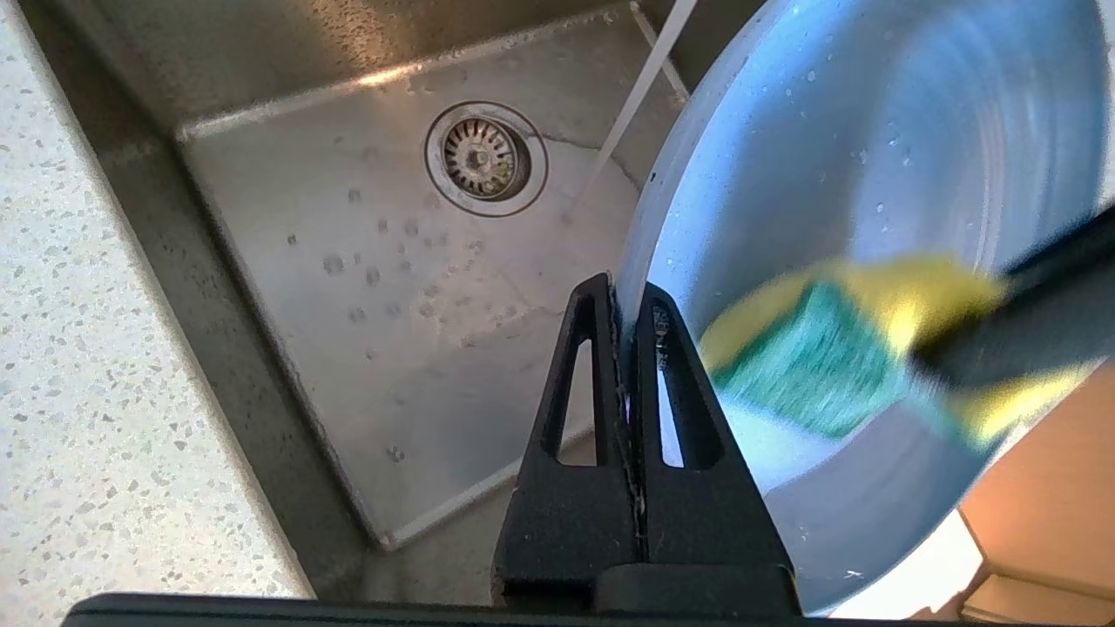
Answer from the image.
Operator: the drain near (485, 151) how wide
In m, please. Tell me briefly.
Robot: I'd estimate 0.114 m.
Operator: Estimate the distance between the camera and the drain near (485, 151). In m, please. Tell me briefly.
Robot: 0.521 m from the camera.
